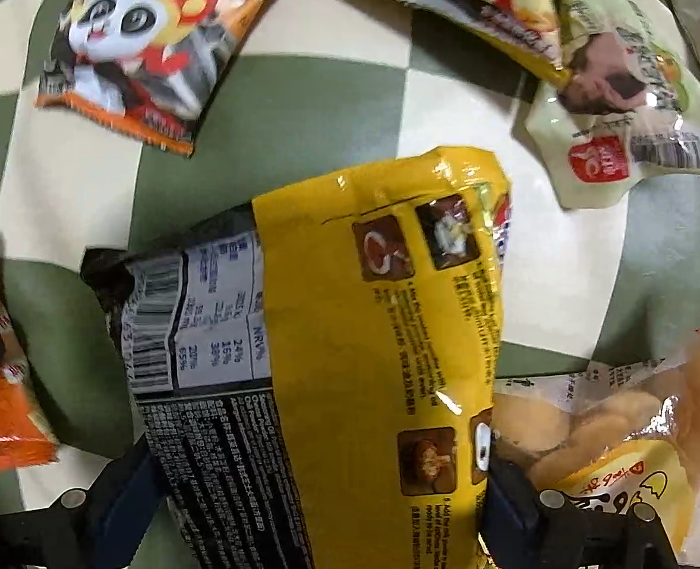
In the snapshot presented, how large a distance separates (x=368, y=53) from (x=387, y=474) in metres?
0.11

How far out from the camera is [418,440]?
0.236 feet

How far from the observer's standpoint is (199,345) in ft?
0.26

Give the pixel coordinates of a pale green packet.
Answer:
[622,119]

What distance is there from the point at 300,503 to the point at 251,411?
2.6 centimetres

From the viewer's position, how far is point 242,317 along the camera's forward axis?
3.16 inches

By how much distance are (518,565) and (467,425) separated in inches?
1.39

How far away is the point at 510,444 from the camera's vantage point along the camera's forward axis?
8.9 cm

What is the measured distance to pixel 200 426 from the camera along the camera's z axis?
0.08 metres

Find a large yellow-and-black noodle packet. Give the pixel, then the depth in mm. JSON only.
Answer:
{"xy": [344, 369], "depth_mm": 75}

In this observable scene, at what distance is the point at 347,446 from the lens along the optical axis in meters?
0.07

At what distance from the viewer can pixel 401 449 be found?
0.237 ft

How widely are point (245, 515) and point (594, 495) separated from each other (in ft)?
0.32

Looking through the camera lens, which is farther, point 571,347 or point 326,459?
point 571,347

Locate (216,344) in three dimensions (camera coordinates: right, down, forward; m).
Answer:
(-0.030, 0.013, 0.079)

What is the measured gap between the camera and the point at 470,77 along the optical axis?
8.8cm

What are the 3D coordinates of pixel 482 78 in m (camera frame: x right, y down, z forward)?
(0.039, -0.059, 0.088)

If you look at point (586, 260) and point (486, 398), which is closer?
point (486, 398)

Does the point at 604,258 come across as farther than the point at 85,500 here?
Yes
